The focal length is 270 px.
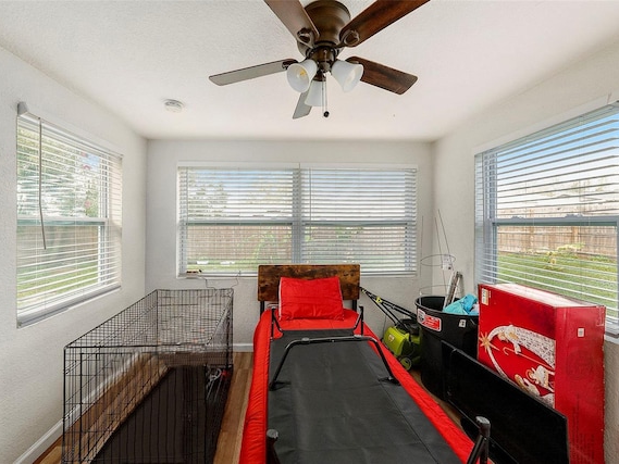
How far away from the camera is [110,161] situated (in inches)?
95.8

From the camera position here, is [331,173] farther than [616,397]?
Yes

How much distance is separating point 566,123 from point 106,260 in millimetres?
3648

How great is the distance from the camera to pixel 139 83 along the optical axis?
6.02 ft

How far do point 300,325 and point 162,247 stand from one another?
5.92 ft

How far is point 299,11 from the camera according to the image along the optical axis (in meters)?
0.96

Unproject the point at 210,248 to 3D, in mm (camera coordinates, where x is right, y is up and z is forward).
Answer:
(-1147, -189, 3081)

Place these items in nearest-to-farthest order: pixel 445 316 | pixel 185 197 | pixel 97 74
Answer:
pixel 97 74 < pixel 445 316 < pixel 185 197

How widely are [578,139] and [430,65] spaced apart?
99 cm

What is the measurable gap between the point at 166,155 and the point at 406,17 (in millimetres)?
2687

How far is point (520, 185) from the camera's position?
83.0 inches

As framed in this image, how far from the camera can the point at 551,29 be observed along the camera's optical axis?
1.40m

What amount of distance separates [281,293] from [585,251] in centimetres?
229

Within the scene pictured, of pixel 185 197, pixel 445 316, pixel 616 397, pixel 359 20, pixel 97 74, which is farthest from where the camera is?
pixel 185 197

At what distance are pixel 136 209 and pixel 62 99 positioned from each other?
47.2 inches

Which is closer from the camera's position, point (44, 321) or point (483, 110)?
point (44, 321)

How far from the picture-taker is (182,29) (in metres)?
1.36

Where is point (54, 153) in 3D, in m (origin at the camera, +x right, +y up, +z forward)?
(-1.79, 0.55, 1.84)

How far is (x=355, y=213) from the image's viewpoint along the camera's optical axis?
3.20 m

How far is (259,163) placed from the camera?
3053 millimetres

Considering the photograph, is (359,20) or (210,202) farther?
(210,202)

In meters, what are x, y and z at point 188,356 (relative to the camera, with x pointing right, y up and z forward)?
(-1.07, -1.10, 2.35)

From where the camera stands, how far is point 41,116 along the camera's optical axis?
1.66 metres
